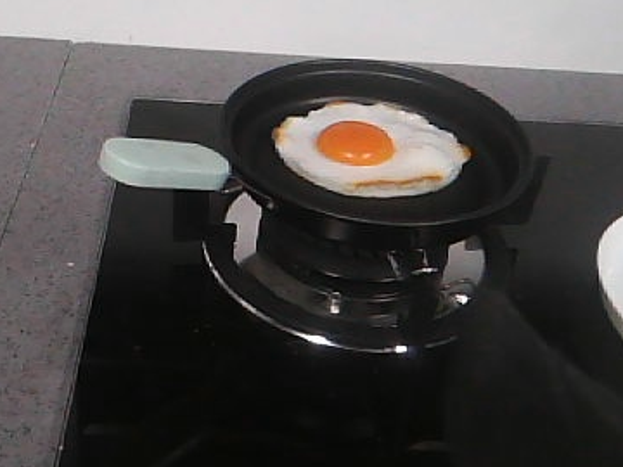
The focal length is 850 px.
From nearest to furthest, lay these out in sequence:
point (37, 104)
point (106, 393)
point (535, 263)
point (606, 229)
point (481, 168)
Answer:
1. point (106, 393)
2. point (481, 168)
3. point (535, 263)
4. point (606, 229)
5. point (37, 104)

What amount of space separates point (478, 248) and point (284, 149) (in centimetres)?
13.7

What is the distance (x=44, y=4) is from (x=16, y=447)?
1.388ft

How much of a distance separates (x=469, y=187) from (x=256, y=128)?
0.118m

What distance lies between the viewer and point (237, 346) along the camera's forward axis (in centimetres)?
43.8

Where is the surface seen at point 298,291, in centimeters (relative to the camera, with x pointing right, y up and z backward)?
(-0.7, -3.1, -46.1)

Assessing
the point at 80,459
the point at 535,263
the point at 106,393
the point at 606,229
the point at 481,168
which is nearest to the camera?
the point at 80,459

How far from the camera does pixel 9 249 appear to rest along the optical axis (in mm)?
479

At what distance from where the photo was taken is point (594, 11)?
0.725 m

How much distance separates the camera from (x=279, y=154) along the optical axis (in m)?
0.450

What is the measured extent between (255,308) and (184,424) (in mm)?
79

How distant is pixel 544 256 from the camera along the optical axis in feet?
1.735

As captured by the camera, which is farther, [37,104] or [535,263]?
[37,104]

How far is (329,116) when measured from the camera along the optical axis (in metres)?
0.489

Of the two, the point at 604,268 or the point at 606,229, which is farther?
the point at 606,229

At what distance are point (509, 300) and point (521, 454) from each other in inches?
16.02

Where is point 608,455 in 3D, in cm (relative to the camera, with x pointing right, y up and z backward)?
(2.8, -2.1, -8.5)

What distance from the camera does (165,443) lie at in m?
0.386

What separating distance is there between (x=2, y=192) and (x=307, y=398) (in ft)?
0.796

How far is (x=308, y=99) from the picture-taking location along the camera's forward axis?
505 millimetres

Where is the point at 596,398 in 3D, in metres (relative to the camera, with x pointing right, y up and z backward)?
(0.028, -0.016, -0.089)

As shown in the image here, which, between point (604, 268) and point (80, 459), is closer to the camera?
point (80, 459)

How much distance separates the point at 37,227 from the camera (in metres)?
0.499
